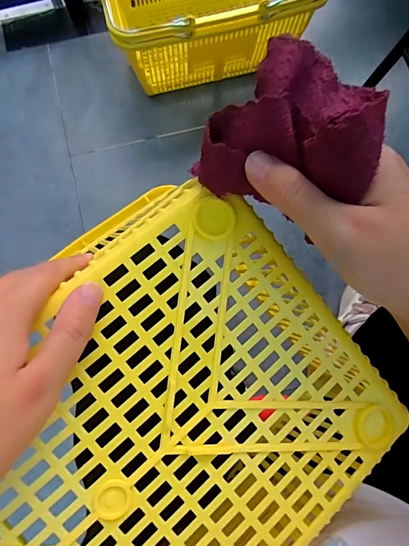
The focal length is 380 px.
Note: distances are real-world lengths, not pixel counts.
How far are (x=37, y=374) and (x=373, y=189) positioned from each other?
17.5 cm

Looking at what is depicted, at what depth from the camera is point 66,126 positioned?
34.88 inches

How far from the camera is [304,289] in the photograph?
0.238m

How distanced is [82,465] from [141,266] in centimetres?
10.9

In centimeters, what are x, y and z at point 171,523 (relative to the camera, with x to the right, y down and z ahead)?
(-1.8, 13.6, 20.7)

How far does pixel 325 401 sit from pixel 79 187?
2.525 feet

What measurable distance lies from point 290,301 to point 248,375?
0.171 ft

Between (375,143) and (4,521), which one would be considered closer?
(375,143)

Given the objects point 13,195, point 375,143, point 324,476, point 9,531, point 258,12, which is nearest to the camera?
point 375,143

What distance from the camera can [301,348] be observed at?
0.234 metres

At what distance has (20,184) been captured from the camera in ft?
2.826

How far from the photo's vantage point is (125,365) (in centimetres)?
20.8

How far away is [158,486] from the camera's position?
207 millimetres

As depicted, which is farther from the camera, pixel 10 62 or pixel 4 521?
pixel 10 62

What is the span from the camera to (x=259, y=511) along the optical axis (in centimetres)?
21.8

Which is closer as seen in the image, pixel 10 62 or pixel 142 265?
pixel 142 265

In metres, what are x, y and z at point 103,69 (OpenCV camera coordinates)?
(-0.240, -0.484, 0.901)

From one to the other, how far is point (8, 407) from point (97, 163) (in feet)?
2.576

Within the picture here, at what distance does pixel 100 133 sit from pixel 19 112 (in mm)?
208

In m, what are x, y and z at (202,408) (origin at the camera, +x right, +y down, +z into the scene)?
(-0.001, 0.077, 0.216)

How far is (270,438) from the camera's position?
0.224 m

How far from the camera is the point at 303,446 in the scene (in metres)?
0.229

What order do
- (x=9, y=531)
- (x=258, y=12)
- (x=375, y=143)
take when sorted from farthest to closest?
(x=258, y=12) → (x=9, y=531) → (x=375, y=143)
